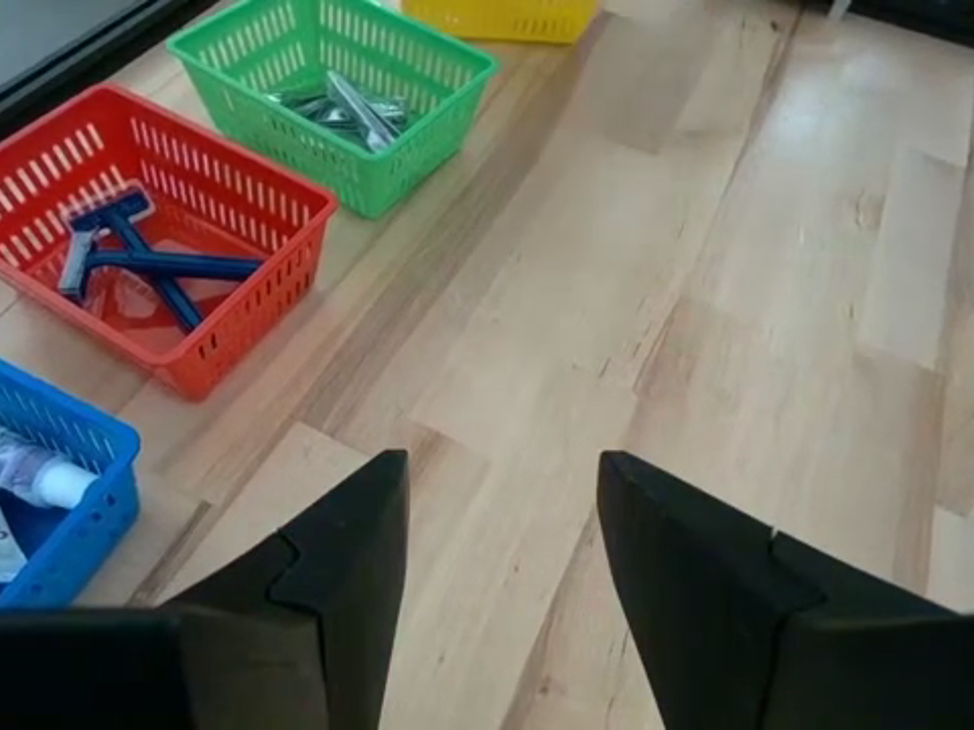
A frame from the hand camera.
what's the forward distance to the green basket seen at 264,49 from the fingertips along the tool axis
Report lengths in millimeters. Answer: 350 millimeters.
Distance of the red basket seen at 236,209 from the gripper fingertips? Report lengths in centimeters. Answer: 27.4 centimeters.
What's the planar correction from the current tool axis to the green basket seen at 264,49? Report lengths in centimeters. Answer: Left by 12.5 centimeters, up by 10.4 centimeters.
